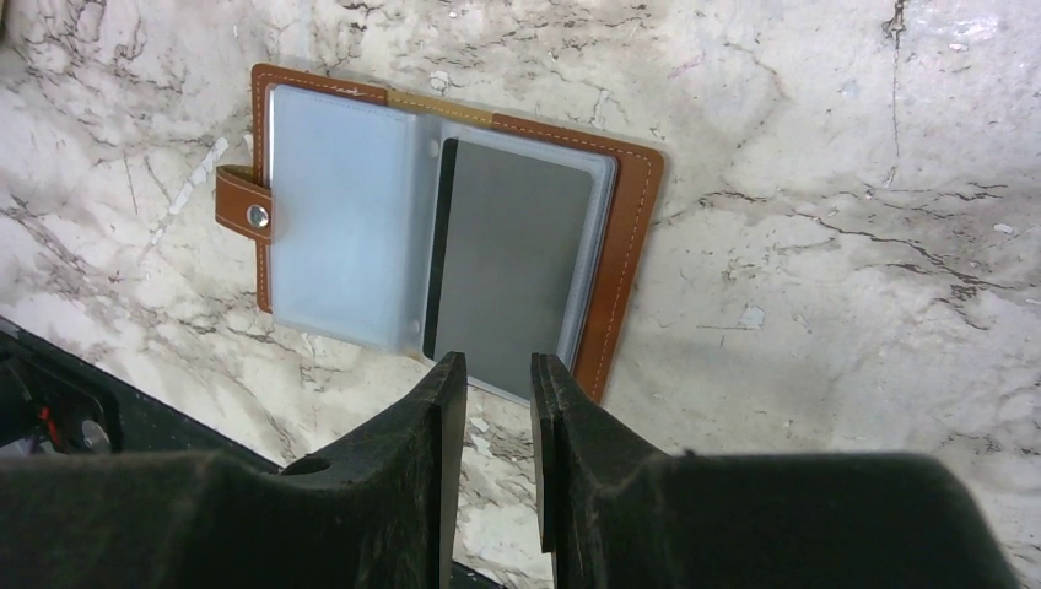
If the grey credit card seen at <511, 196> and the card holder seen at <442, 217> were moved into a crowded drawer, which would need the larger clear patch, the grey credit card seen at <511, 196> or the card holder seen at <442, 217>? the card holder
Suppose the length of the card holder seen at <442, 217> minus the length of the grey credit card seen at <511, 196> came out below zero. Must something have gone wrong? yes
